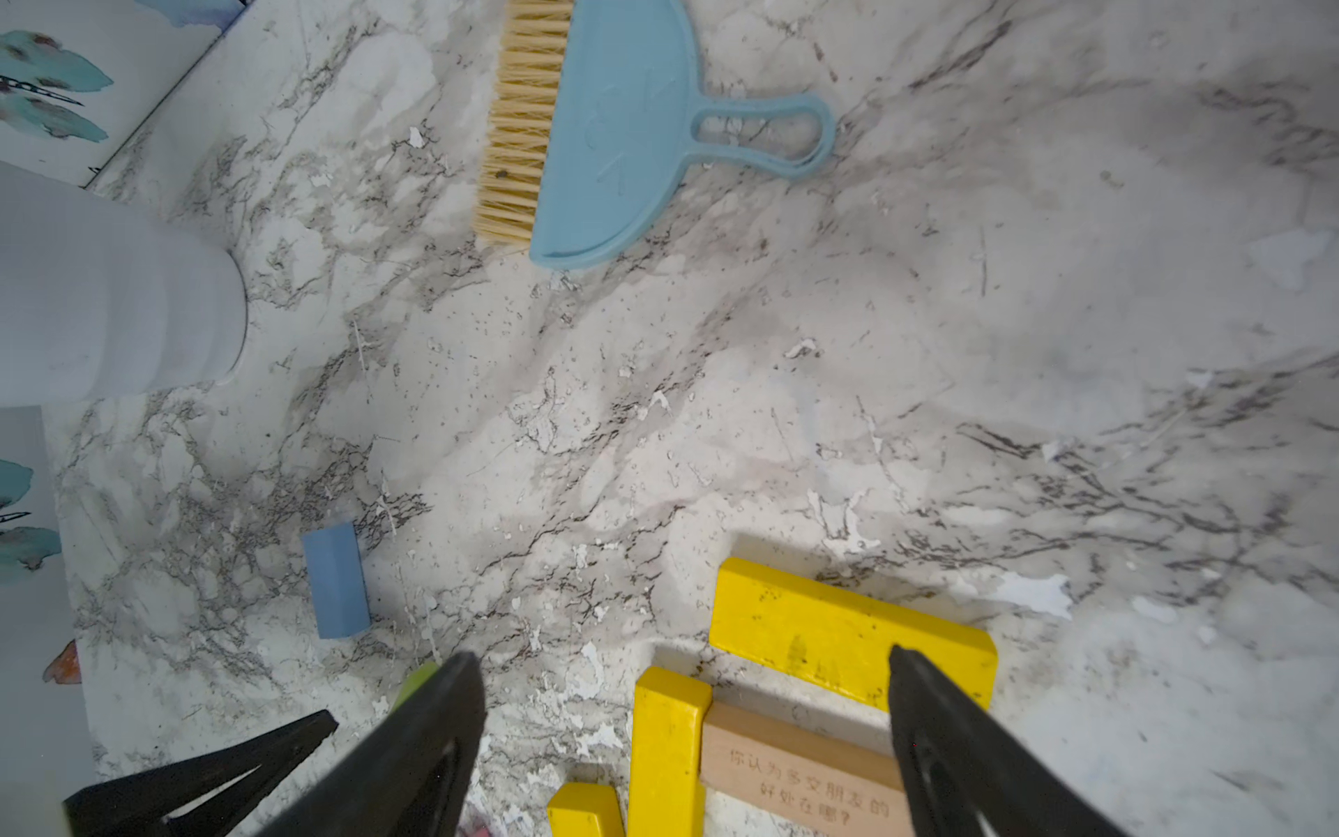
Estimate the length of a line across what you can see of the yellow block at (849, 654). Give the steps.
True span ~ 3.3 cm
Edges: (838, 693), (866, 597)
Apparent span = sqrt((866 - 838)**2 + (693 - 597)**2) = 100 px
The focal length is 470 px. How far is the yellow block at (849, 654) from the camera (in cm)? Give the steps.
Depth = focal length * true span / apparent span = 470 * 3.3 / 100 = 15.5 cm
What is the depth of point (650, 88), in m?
0.190
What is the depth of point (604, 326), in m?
0.210
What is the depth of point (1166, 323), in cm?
13.5
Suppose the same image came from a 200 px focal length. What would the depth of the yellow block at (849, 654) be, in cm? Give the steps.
Depth = focal length * true span / apparent span = 200 * 3.3 / 100 = 6.6 cm
